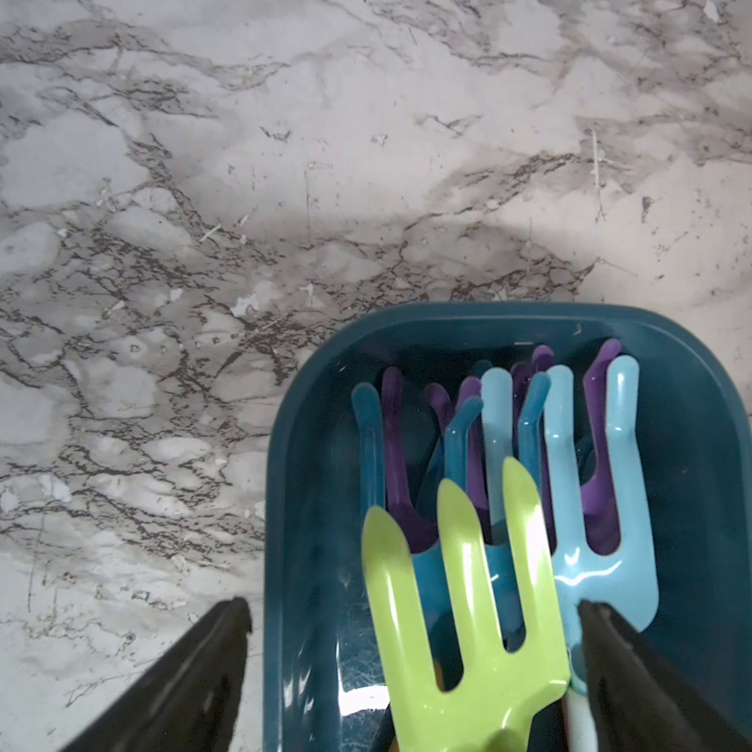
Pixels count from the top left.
**To grab the light-blue rake near (615, 590), do I steer left or right?**
right

**In image terms, is the darker blue rake near (368, 443) left of the end effector? Reply YES or NO.**
YES

**The purple rake near (601, 497) sideways from the fingers: how far, in cm?**
right 7.8

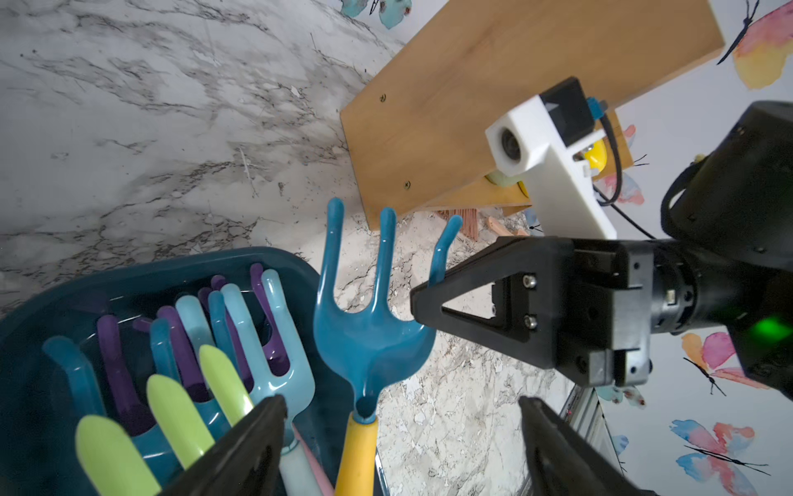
**To grab the storage box near (150, 274), do I steer left or right?**
left

